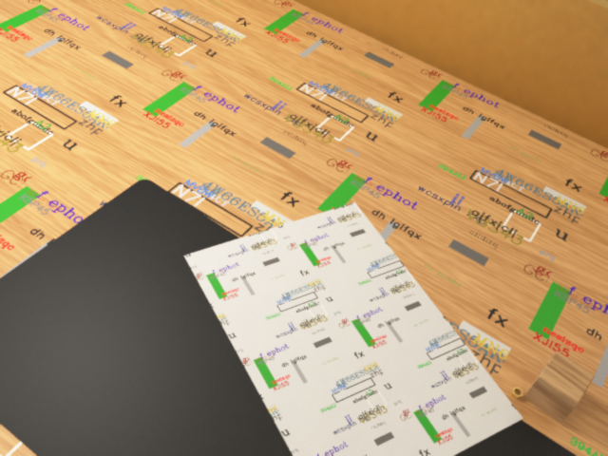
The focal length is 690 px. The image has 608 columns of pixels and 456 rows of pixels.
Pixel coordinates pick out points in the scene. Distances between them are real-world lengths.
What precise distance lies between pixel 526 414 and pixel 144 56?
0.65 meters

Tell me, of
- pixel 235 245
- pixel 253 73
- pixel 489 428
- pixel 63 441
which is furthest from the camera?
pixel 253 73

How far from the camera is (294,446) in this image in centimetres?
58.8

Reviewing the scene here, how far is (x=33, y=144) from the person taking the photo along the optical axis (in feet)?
2.59

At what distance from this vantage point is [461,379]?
25.84 inches

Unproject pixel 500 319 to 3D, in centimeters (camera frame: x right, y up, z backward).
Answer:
(20.2, -9.4, -71.3)

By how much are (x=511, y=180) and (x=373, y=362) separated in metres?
0.34

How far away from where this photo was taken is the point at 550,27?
887mm

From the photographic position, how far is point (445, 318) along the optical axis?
70.3 cm

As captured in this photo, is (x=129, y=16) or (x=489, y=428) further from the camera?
(x=129, y=16)

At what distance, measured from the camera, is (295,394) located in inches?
24.45

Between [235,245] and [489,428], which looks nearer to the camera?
[489,428]

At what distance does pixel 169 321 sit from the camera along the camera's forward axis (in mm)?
655

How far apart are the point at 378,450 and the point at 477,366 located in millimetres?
139

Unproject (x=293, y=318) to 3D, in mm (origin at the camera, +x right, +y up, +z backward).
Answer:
(-11, -89, -676)

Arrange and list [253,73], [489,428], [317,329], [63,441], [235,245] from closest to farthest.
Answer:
[63,441]
[489,428]
[317,329]
[235,245]
[253,73]

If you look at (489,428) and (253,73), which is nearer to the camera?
(489,428)

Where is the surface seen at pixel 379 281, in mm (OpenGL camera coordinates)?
(79, -56, -723)

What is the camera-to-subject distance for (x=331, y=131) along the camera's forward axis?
0.88 m

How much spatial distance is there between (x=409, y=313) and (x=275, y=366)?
153 mm

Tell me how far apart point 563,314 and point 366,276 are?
21.2 centimetres

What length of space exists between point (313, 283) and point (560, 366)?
24.7cm

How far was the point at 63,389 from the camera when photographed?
1.948 ft
